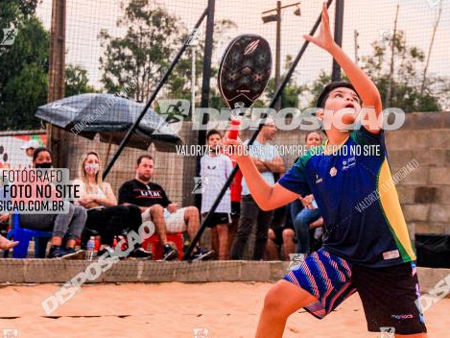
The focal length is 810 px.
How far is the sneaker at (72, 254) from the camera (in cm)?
903.1
